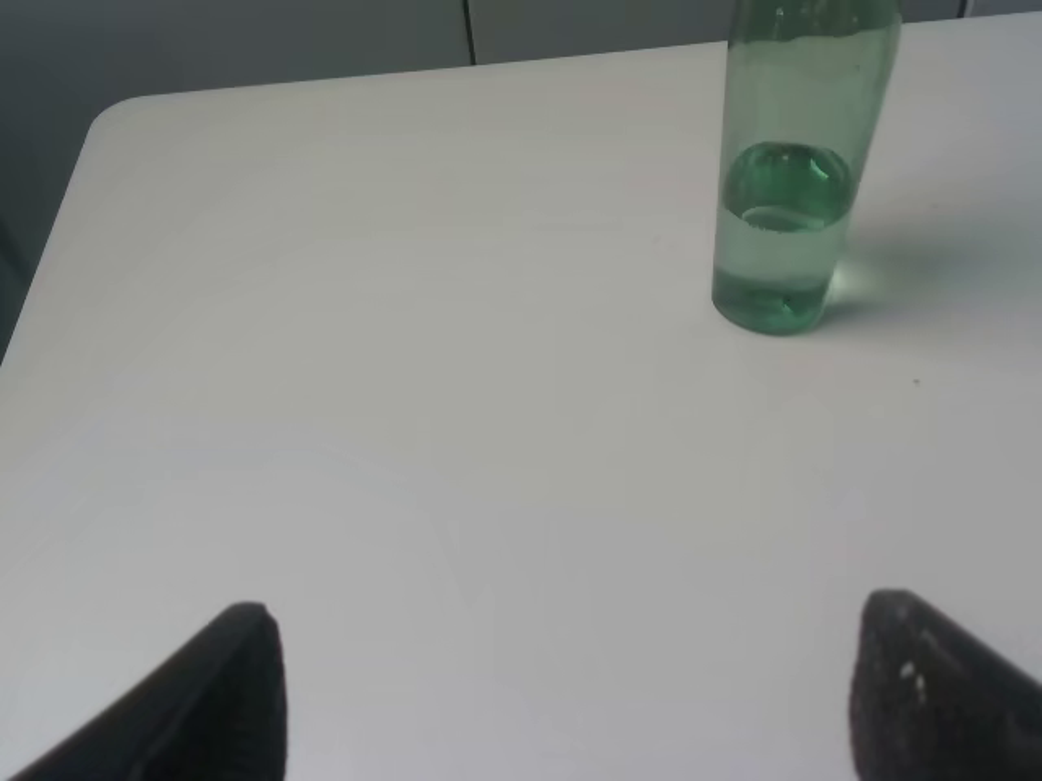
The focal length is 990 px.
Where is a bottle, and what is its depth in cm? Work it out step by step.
Position in the image: (808, 61)
Edges: (722, 160), (862, 169)
Size in pixels = sqrt((862 - 722)^2 + (169 - 160)^2) = 140 px
True size ≈ 5.9 cm
Depth = focal length * true size / size in pixels = 990 * 5.9 / 140 = 41.7 cm
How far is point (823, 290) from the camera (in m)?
0.484
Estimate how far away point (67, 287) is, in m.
0.564
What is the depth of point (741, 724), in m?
0.362
